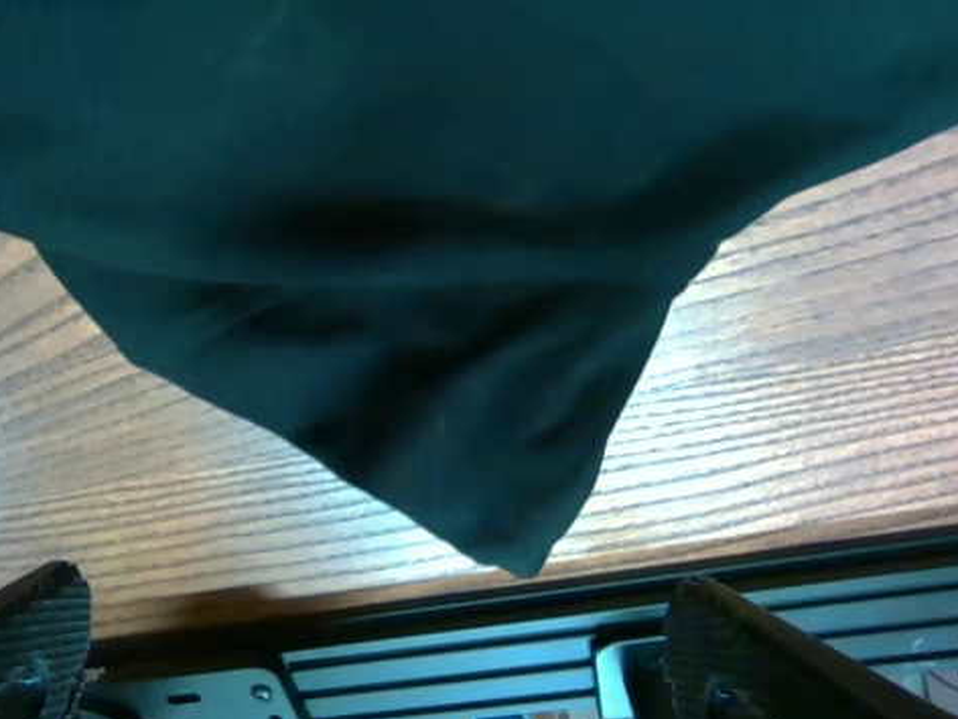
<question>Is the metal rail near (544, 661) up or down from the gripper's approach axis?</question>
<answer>down</answer>
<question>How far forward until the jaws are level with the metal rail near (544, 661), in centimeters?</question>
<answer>12.1 centimeters</answer>
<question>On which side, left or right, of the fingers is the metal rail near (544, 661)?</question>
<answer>right</answer>
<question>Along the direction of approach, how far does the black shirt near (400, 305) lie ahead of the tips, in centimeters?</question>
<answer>13.0 centimeters</answer>
